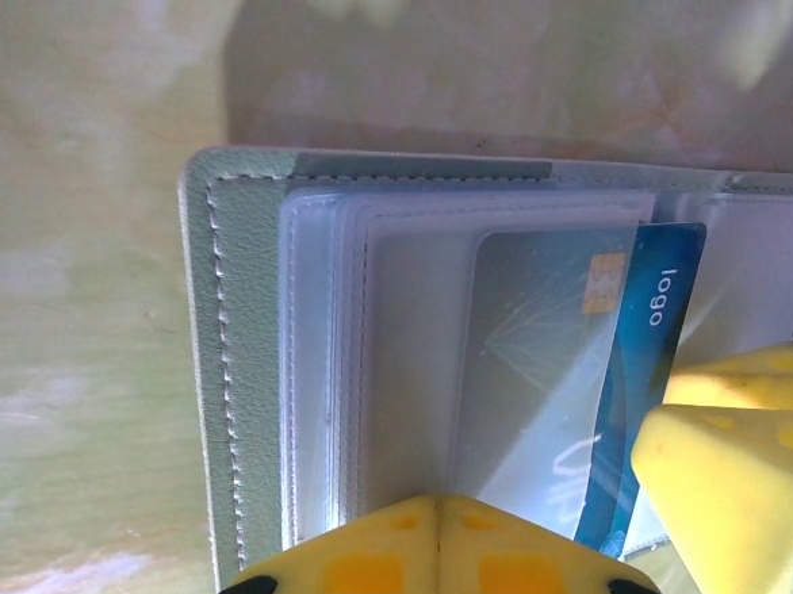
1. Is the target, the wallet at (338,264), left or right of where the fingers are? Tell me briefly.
Left, that's it.
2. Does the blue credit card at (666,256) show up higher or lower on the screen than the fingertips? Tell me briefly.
The blue credit card at (666,256) is higher in the shot.
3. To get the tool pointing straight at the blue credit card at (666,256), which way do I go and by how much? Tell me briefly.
Translate 4.2 cm right and 3.5 cm up.
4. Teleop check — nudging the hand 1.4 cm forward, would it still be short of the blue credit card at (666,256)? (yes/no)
yes
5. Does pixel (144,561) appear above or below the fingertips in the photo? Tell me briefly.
Pixel (144,561) appears below the fingertips in the photo.
